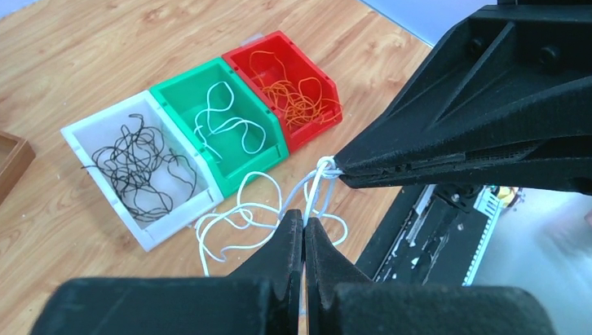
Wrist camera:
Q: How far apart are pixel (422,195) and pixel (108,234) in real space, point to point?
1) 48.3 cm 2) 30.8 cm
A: 1
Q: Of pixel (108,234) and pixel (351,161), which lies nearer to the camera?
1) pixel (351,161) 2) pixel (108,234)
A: 1
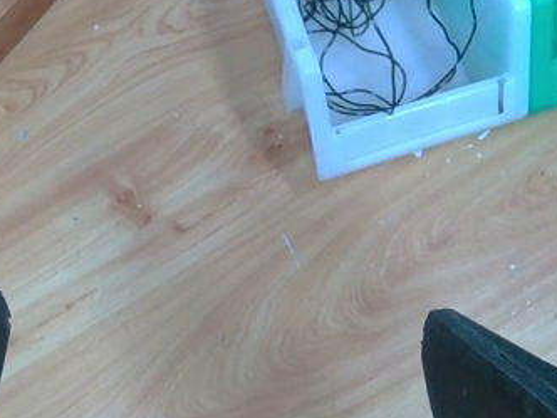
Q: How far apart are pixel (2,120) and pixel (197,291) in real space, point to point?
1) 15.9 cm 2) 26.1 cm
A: 1
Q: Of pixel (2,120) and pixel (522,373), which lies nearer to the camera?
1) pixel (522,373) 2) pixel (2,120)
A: 1
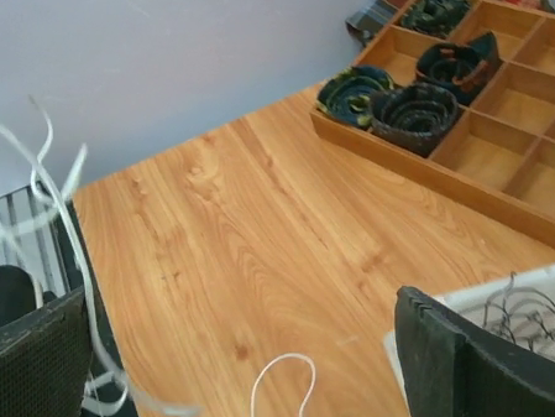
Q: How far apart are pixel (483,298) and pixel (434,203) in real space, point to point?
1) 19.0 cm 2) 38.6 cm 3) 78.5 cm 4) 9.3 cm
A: 1
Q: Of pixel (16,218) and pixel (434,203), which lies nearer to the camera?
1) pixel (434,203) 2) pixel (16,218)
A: 1
